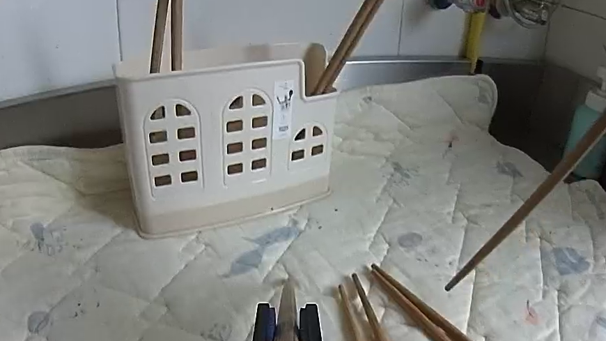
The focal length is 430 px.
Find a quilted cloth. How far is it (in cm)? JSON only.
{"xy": [24, 309], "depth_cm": 27.2}
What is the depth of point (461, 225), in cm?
38.8
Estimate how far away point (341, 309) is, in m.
0.294
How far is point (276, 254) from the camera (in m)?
0.347
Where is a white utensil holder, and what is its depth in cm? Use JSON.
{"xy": [216, 136], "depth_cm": 33.5}
